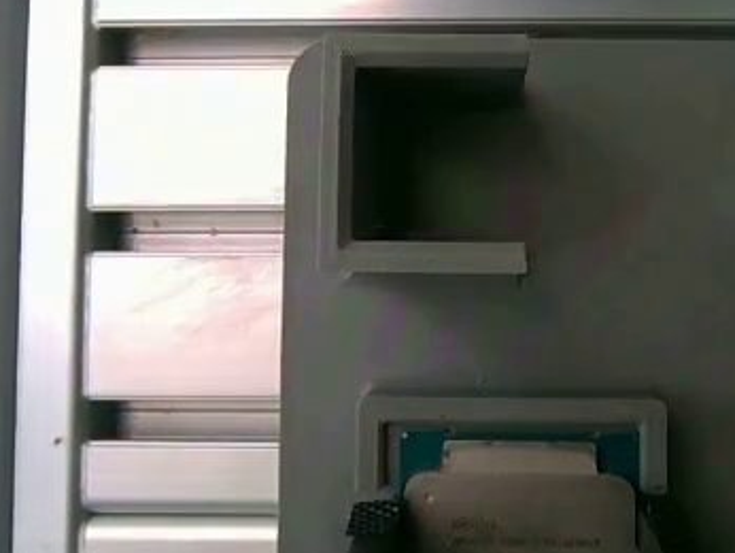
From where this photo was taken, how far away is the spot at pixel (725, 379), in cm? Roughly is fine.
approx. 16 centimetres
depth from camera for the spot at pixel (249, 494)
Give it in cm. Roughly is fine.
approx. 18 centimetres
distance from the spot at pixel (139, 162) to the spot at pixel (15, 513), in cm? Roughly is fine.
approx. 8 centimetres
